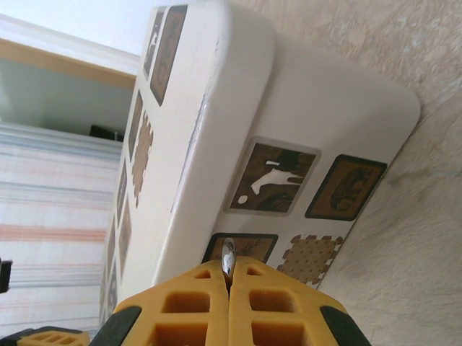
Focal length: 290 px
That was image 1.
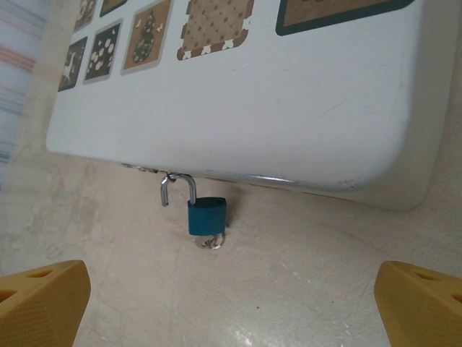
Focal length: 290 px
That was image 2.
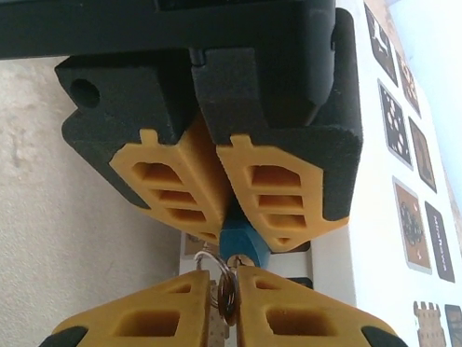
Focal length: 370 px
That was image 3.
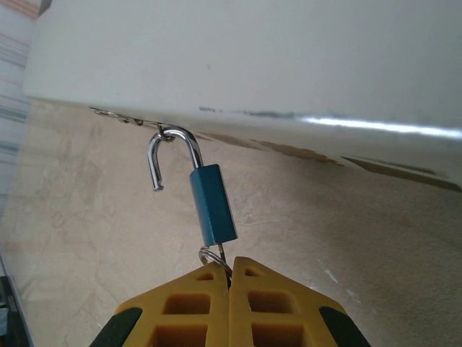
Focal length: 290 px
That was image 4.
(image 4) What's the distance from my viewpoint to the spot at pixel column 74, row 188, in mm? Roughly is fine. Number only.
318
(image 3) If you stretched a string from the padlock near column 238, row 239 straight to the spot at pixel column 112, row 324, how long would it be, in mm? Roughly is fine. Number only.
42
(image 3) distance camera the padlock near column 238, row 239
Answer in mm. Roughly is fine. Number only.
100
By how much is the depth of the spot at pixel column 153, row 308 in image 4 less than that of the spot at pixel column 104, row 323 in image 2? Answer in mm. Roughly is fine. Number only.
201
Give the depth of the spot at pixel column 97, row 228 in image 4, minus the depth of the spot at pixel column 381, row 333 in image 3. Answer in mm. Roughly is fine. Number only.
194
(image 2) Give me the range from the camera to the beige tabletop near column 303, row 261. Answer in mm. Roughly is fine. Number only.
158
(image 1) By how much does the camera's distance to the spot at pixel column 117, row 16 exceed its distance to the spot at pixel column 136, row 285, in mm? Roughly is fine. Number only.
385
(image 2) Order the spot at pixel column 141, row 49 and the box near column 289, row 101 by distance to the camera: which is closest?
box near column 289, row 101
